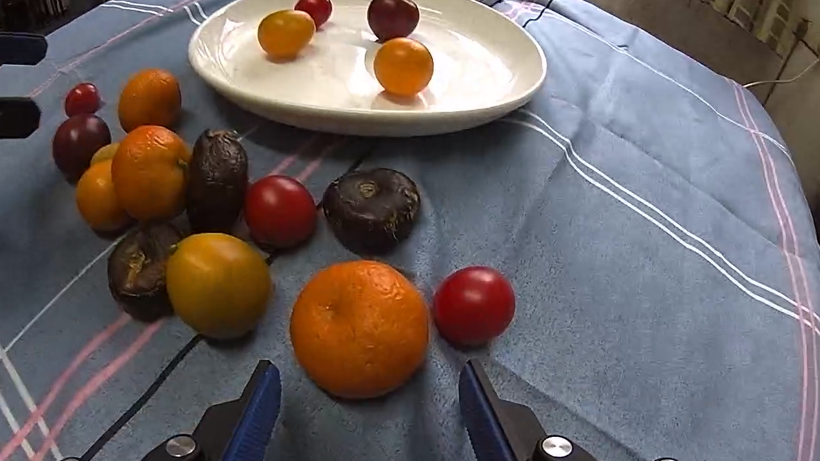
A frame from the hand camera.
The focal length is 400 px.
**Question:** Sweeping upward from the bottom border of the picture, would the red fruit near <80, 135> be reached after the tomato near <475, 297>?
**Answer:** yes

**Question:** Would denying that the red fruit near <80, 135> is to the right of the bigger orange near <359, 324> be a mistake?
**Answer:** no

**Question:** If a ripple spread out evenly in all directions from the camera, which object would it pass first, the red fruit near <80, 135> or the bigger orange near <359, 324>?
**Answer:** the bigger orange

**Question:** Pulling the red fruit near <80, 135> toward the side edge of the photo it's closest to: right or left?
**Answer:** left

